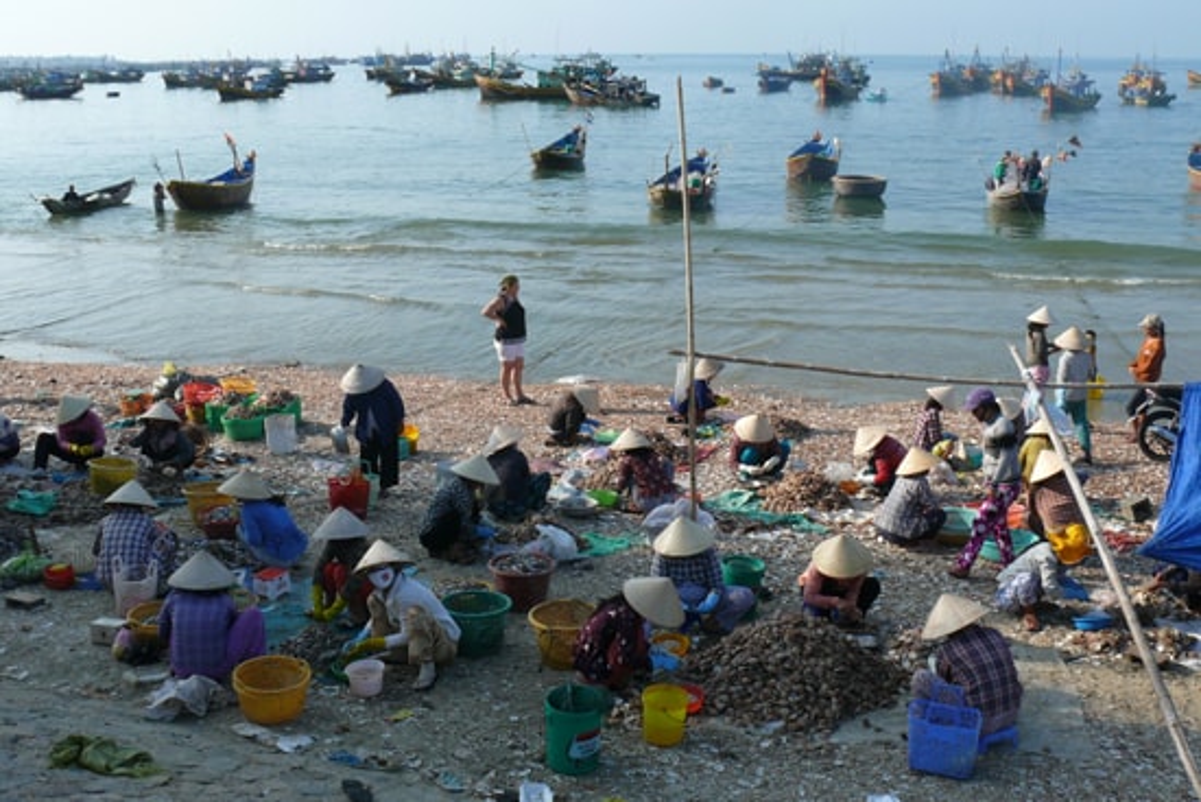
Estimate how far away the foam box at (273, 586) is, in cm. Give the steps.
Edge pixels: (251, 584), (291, 584)
Actual size ≈ 28.2 cm
Size in pixels = 291 - 251 = 40 px
Focal length ≈ 1210 px
Depth = focal length × actual size / size in pixels = 1210 × 28.2 / 40 = 853.0 cm
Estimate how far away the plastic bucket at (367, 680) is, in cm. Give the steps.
Edge pixels: (343, 671), (385, 671)
Actual size ≈ 23.9 cm
Size in pixels = 385 - 343 = 42 px
Depth = focal length × actual size / size in pixels = 1210 × 23.9 / 42 = 688.5 cm
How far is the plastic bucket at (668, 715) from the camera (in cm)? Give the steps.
Edge pixels: (664, 682), (664, 747)
Actual size ≈ 34.8 cm
Size in pixels = 747 - 682 = 65 px
Depth = focal length × actual size / size in pixels = 1210 × 34.8 / 65 = 647.8 cm
